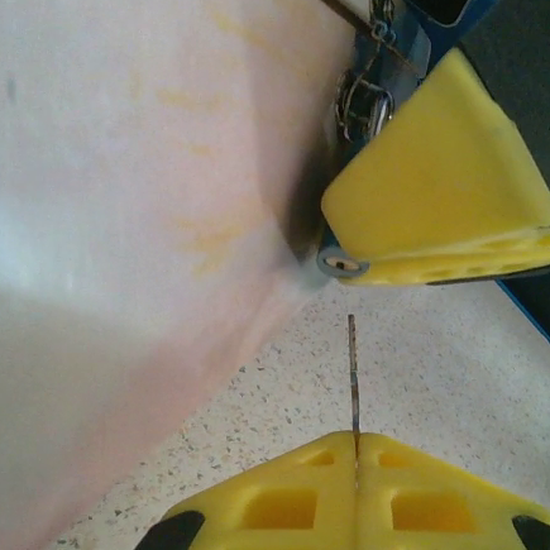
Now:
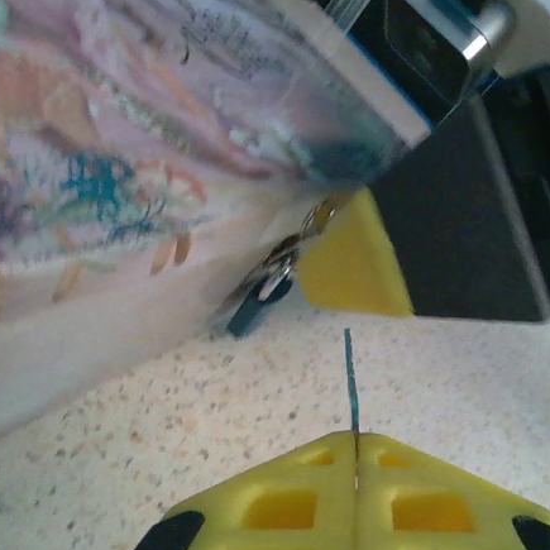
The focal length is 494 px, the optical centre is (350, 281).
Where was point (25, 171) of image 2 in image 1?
out of view
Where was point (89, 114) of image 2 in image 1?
out of view
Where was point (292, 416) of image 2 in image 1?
hidden
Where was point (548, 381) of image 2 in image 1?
[485, 406]
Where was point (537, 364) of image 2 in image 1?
[474, 389]
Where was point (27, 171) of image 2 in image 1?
out of view
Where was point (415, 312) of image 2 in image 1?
moved
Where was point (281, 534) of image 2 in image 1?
on the gripper
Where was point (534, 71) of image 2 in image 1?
moved
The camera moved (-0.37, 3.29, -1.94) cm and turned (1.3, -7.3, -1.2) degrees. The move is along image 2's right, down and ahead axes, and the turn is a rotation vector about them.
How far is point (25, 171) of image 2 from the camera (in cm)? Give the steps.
Same point in image 1: out of view, so can't triangulate
Depth ≈ 9.6 cm
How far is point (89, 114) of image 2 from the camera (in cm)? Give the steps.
Same point in image 1: out of view, so can't triangulate
Depth ≈ 12.0 cm
